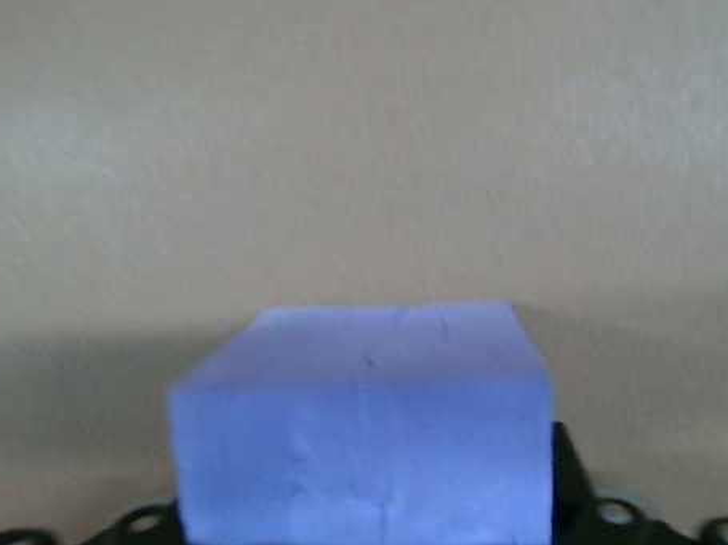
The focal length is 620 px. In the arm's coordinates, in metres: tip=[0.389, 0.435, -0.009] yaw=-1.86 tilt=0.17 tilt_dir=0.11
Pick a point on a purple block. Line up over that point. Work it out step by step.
Purple block: pixel (362, 448)
Going straight down, the gripper lands at: (398, 443)
Gap right in the picture: about 0.003 m
Gap up in the picture: about 0.021 m
Picture right, in the arm's axes = (cos(yaw), sin(yaw)) = (cos(-1.86), sin(-1.86)) = (-0.285, -0.958)
Picture up, in the arm's axes = (-sin(yaw), cos(yaw)) = (0.958, -0.285)
Move = gap right * picture right + gap up * picture up = 0.003 * (-0.285, -0.958) + 0.021 * (0.958, -0.285) = (0.019, -0.009) m
Goal = tip + move = (0.389, 0.435) + (0.019, -0.009) = (0.408, 0.426) m
Distance to move = sqrt(0.019^2 + (-0.009)^2) = 0.021 m
Lined up to begin with (within 0.02 m)? 0.021 >= 0.02, so no
